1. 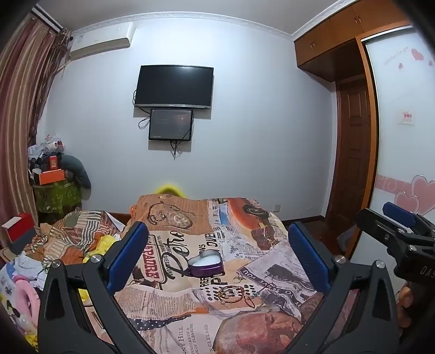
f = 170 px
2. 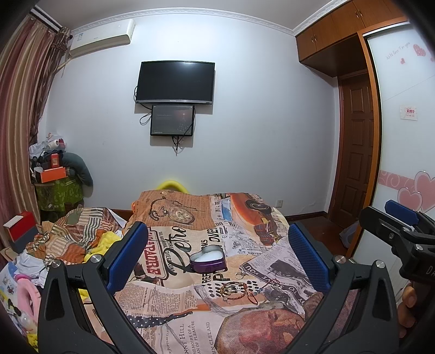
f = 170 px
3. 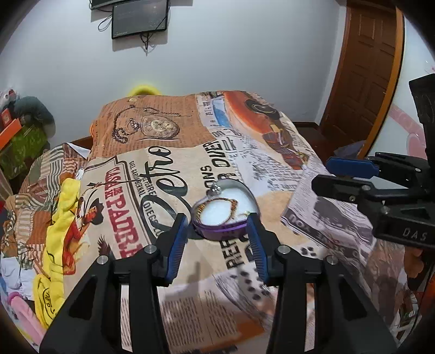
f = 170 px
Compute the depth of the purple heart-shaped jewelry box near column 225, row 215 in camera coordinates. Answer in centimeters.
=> approximately 23.4 cm
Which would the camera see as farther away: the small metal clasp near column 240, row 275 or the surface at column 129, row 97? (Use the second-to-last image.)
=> the surface at column 129, row 97
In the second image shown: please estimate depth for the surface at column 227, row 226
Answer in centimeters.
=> approximately 68.9 cm
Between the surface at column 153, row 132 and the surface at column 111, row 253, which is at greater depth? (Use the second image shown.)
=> the surface at column 153, row 132
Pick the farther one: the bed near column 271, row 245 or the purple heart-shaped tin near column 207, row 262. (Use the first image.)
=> the bed
